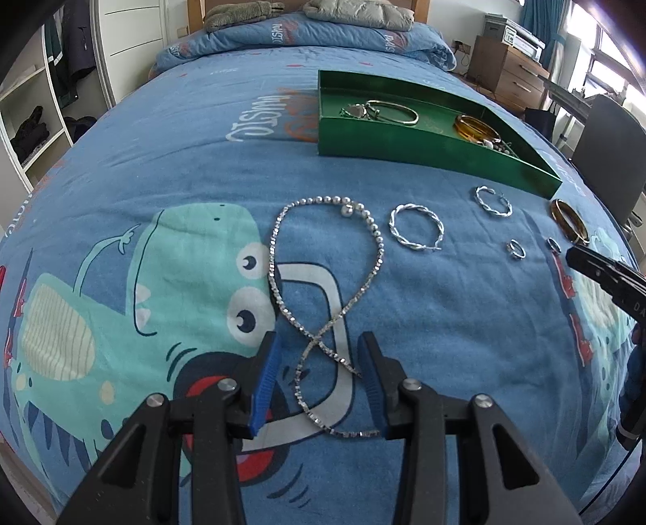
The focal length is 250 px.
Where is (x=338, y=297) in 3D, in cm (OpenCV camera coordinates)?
(1.0, 1.4, 13.2)

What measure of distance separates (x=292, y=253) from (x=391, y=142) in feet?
0.408

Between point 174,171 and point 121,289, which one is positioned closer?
point 121,289

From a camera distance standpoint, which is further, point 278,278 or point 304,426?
point 278,278

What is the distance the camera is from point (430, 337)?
0.400 ft

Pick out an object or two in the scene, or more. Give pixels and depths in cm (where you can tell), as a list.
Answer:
- bedspread [162, 161]: 19.3 cm
- rhinestone-and-pearl necklace [323, 282]

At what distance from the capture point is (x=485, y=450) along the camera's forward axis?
0.142ft

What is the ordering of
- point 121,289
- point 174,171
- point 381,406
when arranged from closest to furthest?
point 381,406, point 121,289, point 174,171

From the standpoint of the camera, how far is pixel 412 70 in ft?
1.903

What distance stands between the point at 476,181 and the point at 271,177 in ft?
0.609

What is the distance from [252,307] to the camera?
12.7 centimetres

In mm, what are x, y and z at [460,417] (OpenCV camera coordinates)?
(48, 49, 63)

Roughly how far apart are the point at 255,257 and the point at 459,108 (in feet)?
1.380

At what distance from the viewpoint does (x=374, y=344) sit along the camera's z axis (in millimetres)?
104

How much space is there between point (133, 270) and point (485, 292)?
23.4cm

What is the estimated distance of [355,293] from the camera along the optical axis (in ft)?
0.438

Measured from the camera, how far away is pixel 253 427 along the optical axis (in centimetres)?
6.4

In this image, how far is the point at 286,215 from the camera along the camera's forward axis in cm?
15.7
